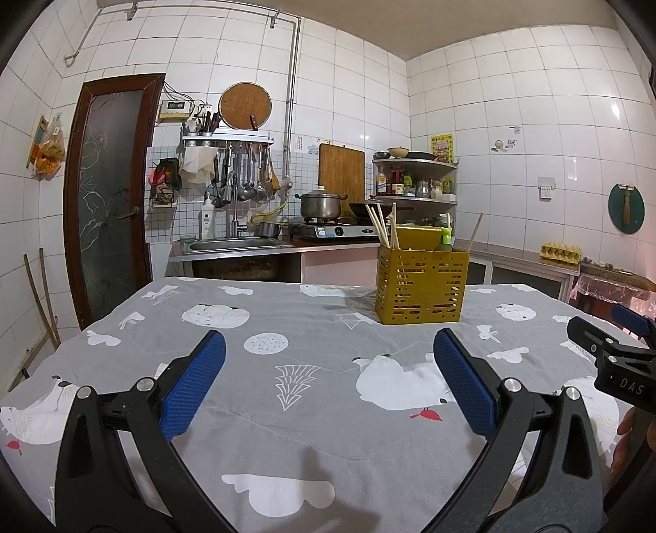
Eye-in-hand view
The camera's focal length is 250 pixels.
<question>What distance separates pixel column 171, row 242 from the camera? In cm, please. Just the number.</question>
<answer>135.7</answer>
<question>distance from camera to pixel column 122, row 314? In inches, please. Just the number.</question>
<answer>13.0</answer>
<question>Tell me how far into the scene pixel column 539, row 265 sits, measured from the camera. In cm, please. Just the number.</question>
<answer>97.6</answer>
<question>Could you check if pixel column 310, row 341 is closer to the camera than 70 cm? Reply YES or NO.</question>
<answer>YES</answer>
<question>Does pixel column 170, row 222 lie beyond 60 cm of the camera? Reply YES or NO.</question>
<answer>YES</answer>
